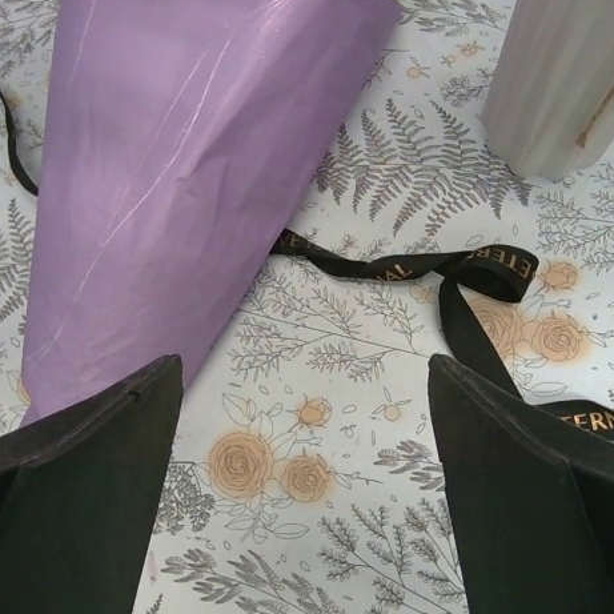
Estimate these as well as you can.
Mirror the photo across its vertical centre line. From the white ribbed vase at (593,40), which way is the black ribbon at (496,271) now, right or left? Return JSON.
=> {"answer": "right"}
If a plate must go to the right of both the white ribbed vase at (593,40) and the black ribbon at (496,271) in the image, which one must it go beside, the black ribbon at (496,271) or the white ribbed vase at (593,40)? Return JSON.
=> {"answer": "the white ribbed vase"}
